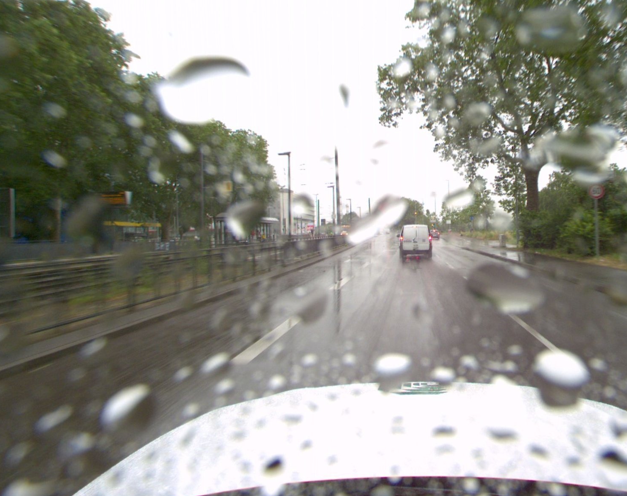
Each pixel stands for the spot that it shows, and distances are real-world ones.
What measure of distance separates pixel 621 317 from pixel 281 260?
12.0 metres

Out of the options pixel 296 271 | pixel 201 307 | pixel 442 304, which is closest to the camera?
pixel 442 304

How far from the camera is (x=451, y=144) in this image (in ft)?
93.1

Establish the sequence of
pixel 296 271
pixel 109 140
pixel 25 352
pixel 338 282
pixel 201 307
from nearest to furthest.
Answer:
pixel 25 352 → pixel 201 307 → pixel 338 282 → pixel 296 271 → pixel 109 140

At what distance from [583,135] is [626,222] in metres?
10.8

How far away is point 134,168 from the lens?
46832 mm

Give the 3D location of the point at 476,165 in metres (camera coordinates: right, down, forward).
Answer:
(12.35, -6.13, 29.09)

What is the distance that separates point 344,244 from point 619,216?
20845mm

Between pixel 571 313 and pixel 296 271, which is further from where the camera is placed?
pixel 296 271

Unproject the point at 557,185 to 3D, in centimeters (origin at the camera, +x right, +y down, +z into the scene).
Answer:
(956, -237, 1442)

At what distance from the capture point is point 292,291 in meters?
10.7

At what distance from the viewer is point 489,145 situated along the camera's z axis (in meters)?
29.4

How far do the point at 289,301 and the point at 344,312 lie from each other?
1.75 m

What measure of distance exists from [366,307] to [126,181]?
4452cm

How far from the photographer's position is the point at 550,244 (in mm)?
19443

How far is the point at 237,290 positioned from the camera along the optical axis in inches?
426

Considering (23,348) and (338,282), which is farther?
(338,282)

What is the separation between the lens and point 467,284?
10546 mm

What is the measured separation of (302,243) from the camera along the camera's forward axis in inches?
779

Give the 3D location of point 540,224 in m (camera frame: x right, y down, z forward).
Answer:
(12.78, -1.26, 21.07)

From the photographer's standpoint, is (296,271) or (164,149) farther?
(164,149)

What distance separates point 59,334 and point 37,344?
60 centimetres

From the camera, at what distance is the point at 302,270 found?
1598 cm
